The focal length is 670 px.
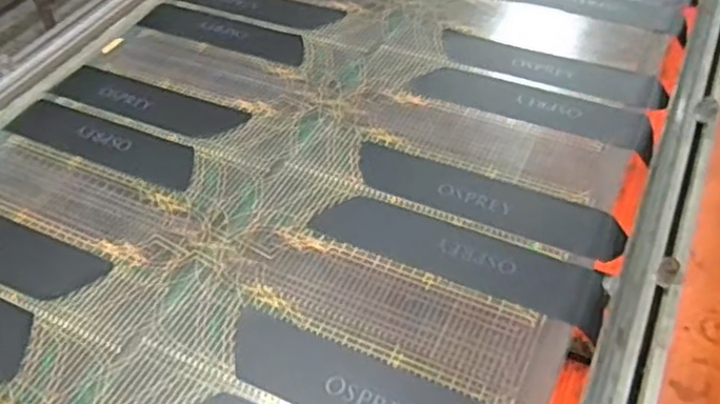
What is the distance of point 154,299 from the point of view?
987 mm

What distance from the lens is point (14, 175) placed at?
3.900 feet

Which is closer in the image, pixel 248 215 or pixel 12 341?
pixel 12 341

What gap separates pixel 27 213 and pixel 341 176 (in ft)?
1.74

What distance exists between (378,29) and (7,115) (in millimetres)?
758

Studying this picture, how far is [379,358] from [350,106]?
53.4 centimetres

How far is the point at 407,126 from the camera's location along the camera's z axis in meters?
1.23

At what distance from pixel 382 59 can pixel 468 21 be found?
0.24m

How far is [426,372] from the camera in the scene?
0.89 metres

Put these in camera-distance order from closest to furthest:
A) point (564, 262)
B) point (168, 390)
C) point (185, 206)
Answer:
point (168, 390)
point (564, 262)
point (185, 206)

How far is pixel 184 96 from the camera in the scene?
1.30 m

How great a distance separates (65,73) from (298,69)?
47.9 cm

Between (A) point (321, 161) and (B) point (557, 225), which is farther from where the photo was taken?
(A) point (321, 161)

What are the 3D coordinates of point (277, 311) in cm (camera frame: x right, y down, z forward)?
(-11.9, 15.8, 96.1)

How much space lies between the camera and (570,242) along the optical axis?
1038mm

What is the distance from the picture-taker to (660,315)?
90.0 cm

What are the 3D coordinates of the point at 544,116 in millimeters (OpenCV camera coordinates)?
(348, -162, 1264)

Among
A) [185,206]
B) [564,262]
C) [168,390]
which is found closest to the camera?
[168,390]

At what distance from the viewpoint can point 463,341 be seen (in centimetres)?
92.0

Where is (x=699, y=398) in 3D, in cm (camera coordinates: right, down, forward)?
(82.1, 47.5, 162.0)

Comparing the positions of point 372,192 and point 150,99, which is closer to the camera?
point 372,192

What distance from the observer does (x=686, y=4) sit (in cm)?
149.6

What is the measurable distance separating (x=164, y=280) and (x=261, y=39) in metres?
0.62
